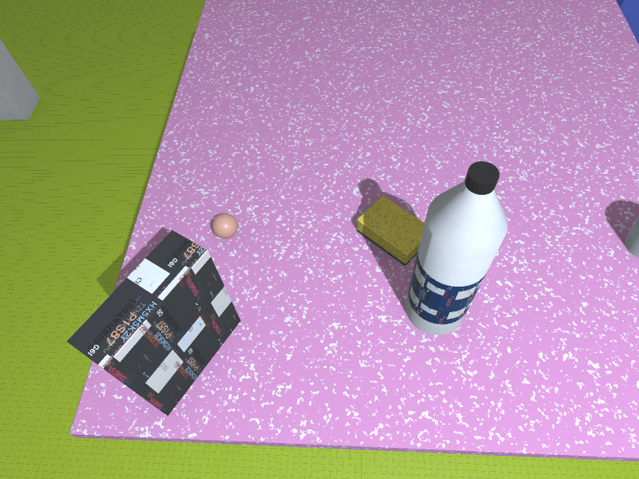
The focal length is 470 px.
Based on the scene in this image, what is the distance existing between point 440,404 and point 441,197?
0.981 ft

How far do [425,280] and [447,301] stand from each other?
0.04 metres

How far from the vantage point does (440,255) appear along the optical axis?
532mm

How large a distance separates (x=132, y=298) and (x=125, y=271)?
0.29 meters

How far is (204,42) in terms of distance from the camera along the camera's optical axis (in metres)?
1.12

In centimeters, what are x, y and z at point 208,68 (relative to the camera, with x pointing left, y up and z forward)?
(24.8, 38.4, 106.5)

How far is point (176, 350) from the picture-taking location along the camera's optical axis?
59.5cm

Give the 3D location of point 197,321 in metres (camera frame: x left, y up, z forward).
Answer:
(0.156, -0.105, 0.608)

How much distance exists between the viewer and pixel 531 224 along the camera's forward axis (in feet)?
2.61

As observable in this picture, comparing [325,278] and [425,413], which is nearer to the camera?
[425,413]

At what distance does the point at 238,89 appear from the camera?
3.346 feet

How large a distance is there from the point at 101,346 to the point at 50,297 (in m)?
1.43

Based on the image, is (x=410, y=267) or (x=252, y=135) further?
(x=252, y=135)

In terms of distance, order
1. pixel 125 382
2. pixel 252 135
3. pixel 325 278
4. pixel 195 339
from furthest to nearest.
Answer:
pixel 252 135
pixel 325 278
pixel 195 339
pixel 125 382

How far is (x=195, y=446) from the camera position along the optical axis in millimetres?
1410

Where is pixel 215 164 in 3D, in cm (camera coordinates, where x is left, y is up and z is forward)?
(19.9, 14.4, 90.6)

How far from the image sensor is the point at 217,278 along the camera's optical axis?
1.982 ft

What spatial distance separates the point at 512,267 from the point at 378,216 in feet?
0.74

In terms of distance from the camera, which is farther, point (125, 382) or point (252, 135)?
point (252, 135)

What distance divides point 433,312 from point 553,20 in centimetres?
85.3

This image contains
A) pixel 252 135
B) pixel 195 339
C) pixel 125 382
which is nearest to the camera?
pixel 125 382

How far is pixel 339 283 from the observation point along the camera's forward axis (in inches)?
29.70

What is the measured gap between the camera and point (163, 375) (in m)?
0.59
